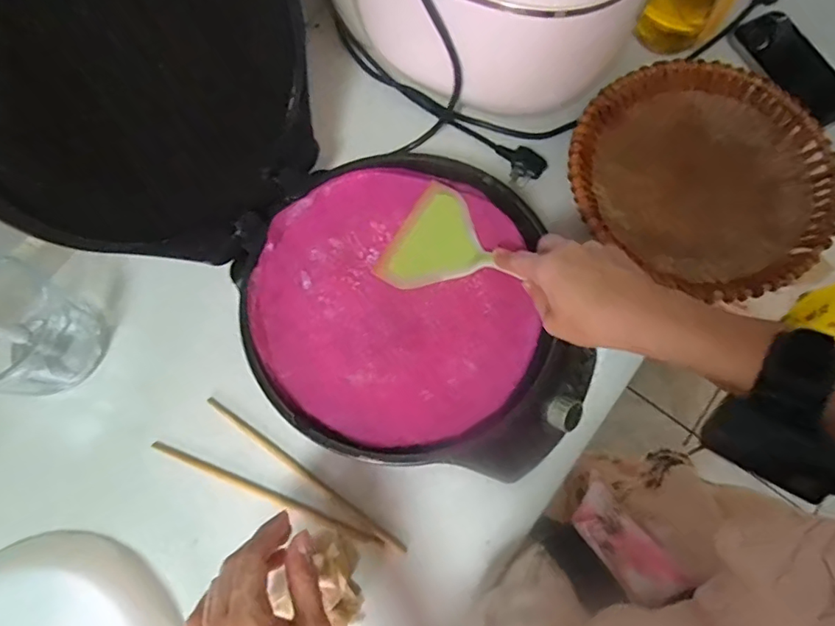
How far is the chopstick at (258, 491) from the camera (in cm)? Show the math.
Opposite edges: (154, 443), (382, 544)
True span ≈ 23.1 cm
Apparent span = √((382 − 154)² + (544 − 443)²) = 249 px
Focal length ≈ 540 px
Depth = focal length × true span / apparent span = 540 × 23.1 / 249 = 50.1 cm
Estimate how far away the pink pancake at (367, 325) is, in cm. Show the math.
Opposite edges: (289, 205), (476, 424)
True span ≈ 26.7 cm
Apparent span = √((476 − 289)² + (424 − 205)²) = 288 px
Depth = focal length × true span / apparent span = 540 × 26.7 / 288 = 50.1 cm
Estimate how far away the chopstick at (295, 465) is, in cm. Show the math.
Opposite edges: (208, 398), (405, 551)
True span ≈ 23.3 cm
Apparent span = √((405 − 208)² + (551 − 398)²) = 249 px
Depth = focal length × true span / apparent span = 540 × 23.3 / 249 = 50.5 cm
